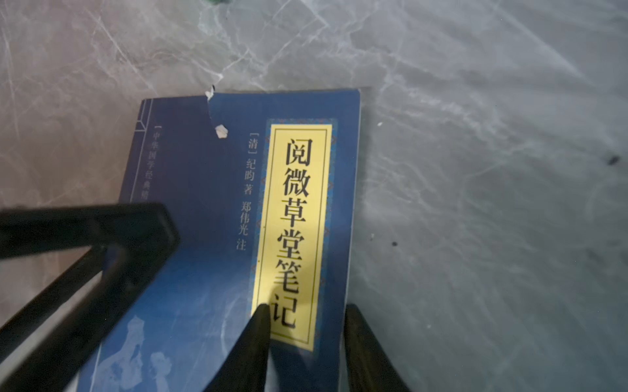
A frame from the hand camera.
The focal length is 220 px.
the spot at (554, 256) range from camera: 0.088 metres
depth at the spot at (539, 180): 0.094 metres
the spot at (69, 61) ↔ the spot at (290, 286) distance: 0.228 metres
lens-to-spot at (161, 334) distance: 0.106 metres
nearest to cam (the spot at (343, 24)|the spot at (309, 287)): the spot at (309, 287)
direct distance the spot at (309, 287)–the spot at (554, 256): 0.100 metres
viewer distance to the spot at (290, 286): 0.098 metres
